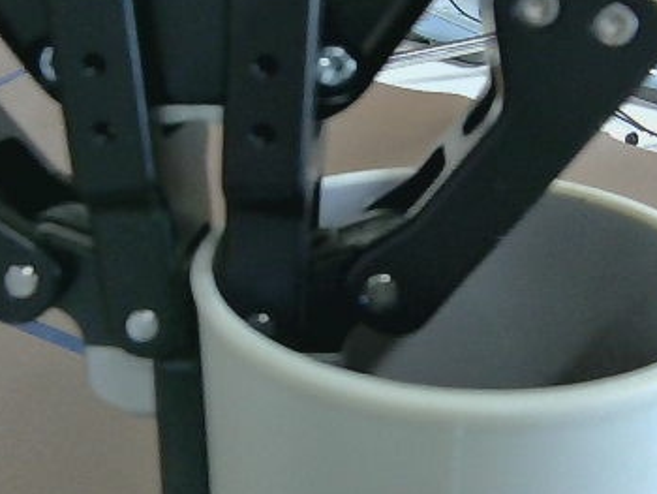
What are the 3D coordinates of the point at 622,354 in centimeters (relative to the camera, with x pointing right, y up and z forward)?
(5.5, -2.0, 16.2)

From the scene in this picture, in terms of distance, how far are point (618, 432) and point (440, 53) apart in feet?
3.142

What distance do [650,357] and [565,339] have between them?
0.020 m

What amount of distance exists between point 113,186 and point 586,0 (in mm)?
74

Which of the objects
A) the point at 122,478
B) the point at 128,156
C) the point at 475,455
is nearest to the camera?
the point at 475,455

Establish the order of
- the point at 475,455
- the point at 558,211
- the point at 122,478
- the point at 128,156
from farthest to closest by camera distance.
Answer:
the point at 122,478 → the point at 558,211 → the point at 128,156 → the point at 475,455

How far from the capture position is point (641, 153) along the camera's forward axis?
67.5 cm

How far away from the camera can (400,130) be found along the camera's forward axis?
67.9 cm

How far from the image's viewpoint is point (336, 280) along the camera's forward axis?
5.38 inches

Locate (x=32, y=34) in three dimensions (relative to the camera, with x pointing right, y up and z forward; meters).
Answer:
(-0.043, 0.031, 0.128)

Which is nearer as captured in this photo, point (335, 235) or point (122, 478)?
point (335, 235)

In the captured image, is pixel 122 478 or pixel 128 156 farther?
pixel 122 478

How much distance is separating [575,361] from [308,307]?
0.063 m

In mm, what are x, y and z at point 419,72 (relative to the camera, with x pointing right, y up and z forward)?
(107, 206, 1013)

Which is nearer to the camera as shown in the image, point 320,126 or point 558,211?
point 320,126

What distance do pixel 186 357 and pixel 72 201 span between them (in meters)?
0.037

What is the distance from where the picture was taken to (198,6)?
0.121m

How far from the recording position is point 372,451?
11.2 centimetres

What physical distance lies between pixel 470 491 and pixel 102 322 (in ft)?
0.220

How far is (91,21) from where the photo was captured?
12.2 cm

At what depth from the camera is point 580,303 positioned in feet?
0.551

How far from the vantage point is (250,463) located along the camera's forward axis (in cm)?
12.7

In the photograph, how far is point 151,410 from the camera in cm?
15.3
